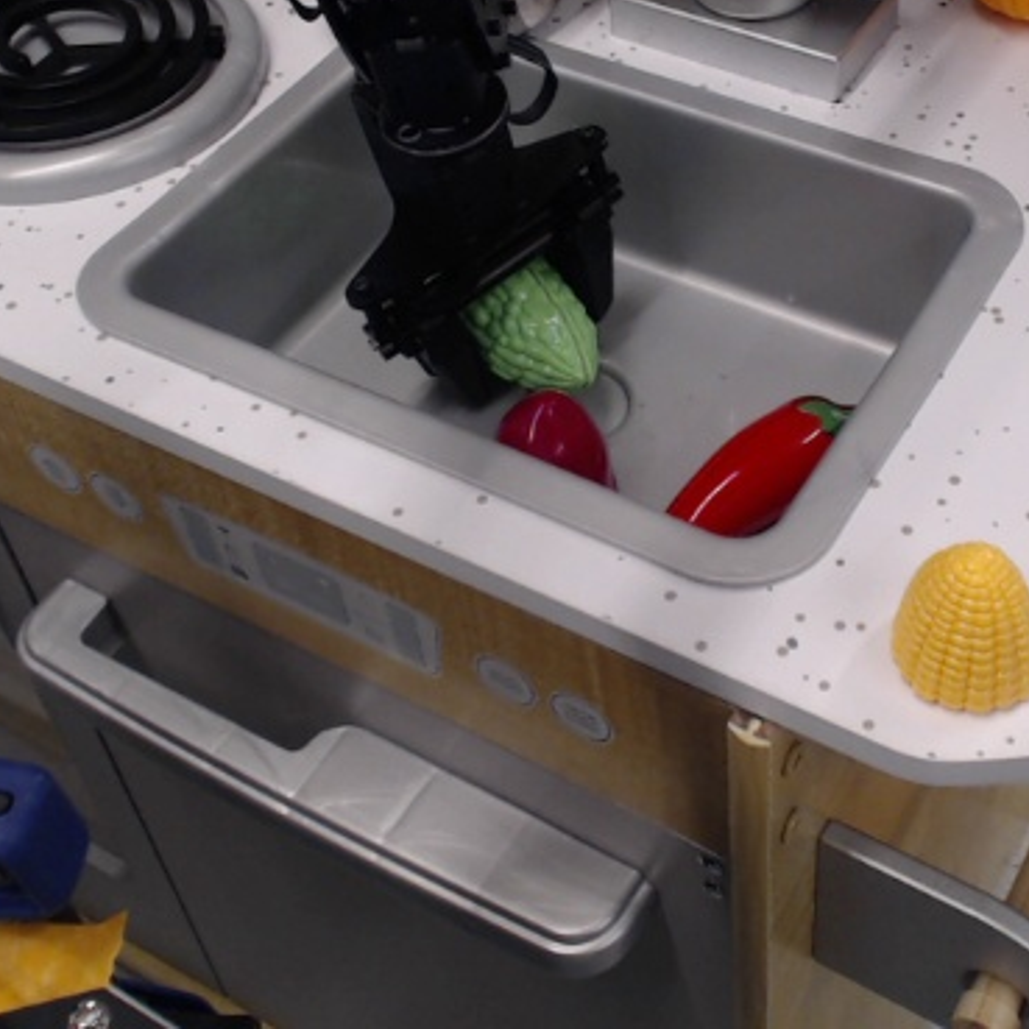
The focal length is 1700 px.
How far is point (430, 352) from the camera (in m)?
0.548
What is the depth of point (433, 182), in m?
0.520
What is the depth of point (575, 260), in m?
0.585
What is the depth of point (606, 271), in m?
0.588
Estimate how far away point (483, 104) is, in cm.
50.5
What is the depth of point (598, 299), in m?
0.594
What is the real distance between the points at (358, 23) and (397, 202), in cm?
7.4
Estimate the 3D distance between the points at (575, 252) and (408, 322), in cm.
6.7
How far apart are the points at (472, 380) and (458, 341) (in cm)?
2.1
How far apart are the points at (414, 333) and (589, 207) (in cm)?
7.2
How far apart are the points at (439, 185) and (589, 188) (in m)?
0.068
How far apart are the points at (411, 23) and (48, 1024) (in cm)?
30.3
